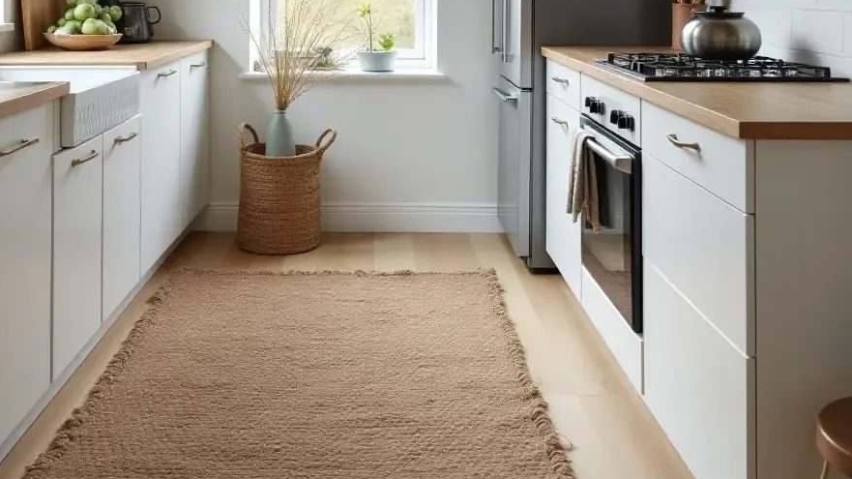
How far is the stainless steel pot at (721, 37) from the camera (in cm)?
297.1
